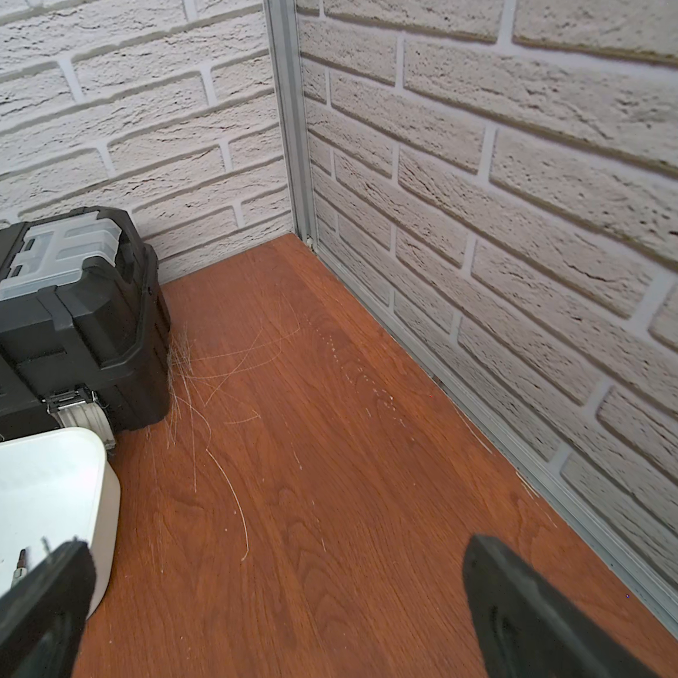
How far to the side of the end effector does the black toolbox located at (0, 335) lie? Roughly is fine.
Left by 24cm.

In this picture, how far from the camera is the black toolbox? Roughly is fine.
34cm.

